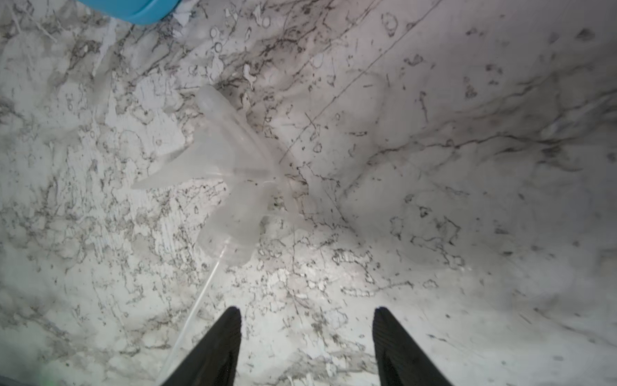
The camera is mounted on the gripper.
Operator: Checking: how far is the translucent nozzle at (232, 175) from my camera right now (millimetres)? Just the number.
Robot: 147
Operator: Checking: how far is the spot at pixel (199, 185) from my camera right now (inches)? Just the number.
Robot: 6.2
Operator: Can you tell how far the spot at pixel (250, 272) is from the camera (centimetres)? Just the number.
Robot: 15.6
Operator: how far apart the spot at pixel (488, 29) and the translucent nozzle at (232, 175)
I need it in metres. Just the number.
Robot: 0.142
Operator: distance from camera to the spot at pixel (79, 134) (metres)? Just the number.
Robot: 0.190
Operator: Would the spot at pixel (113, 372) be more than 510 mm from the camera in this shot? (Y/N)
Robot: N
